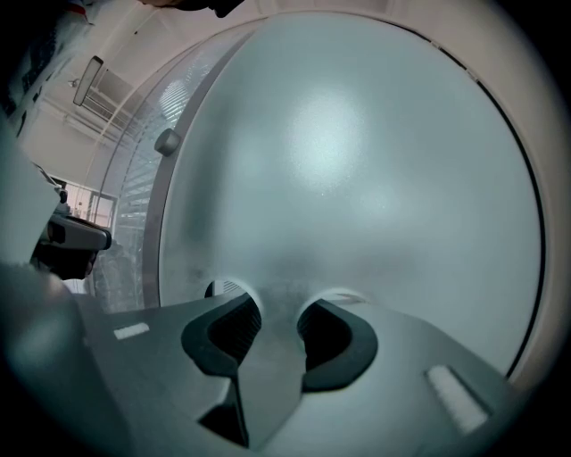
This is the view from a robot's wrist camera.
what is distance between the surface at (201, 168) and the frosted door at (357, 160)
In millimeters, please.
distance from the surface at (201, 168) to the frosted door at (357, 160) is roughly 155 millimeters
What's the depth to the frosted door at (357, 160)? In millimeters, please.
The z-distance from the camera to the frosted door at (357, 160) is 110 millimeters.
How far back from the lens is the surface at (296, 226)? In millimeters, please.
The range from the camera to the surface at (296, 226) is 110 millimeters.
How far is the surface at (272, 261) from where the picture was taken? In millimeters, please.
The surface at (272, 261) has a depth from the camera of 110 millimeters.
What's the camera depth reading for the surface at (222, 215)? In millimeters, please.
The surface at (222, 215) has a depth from the camera of 116 millimeters.
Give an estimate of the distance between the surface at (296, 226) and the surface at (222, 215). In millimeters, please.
The 3D distance between the surface at (296, 226) and the surface at (222, 215) comes to 67 millimeters.
